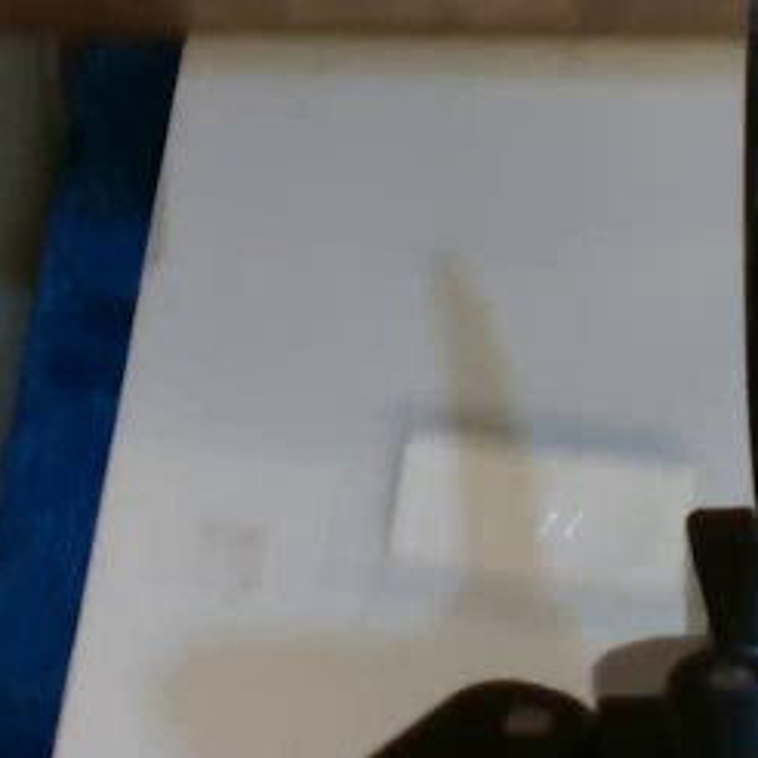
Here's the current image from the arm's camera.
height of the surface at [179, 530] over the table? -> 0mm
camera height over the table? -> 465mm
